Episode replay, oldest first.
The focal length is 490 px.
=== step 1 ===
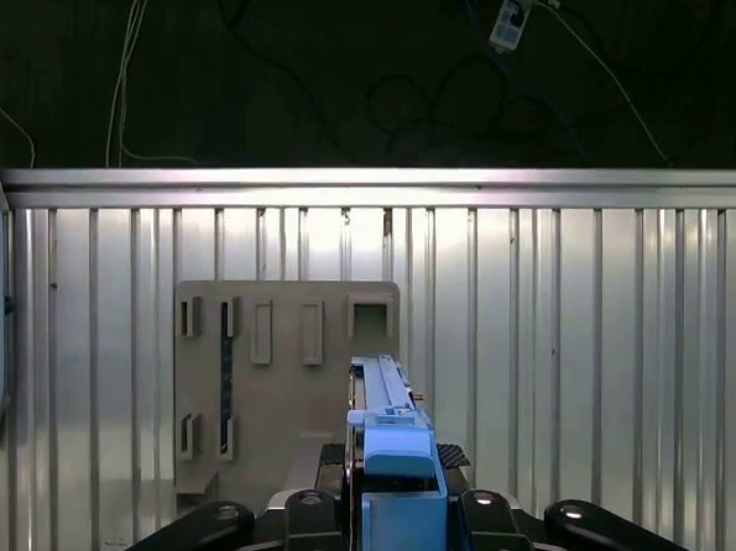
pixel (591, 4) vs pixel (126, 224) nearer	Pixel (126, 224)
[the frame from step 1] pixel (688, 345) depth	19 inches
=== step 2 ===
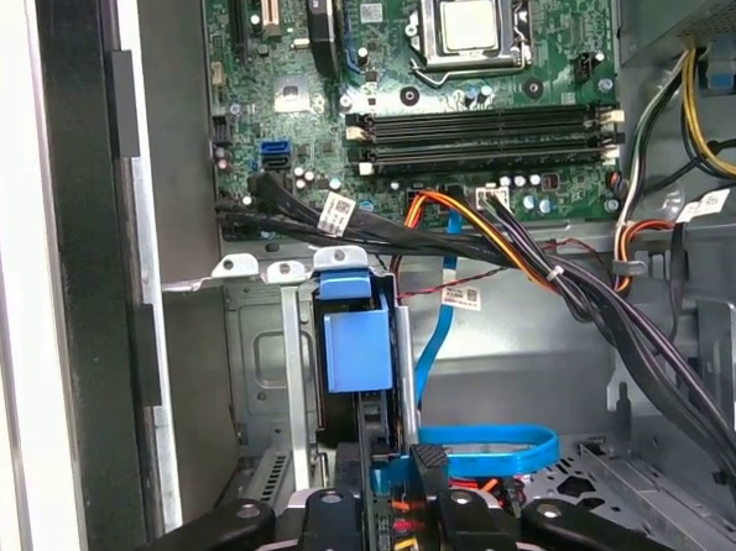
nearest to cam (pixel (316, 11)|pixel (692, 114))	Pixel (316, 11)
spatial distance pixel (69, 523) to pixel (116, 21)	13 inches
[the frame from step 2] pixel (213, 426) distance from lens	10 inches
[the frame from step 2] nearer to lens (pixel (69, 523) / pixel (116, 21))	Pixel (116, 21)
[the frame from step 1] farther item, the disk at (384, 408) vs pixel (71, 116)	Pixel (71, 116)
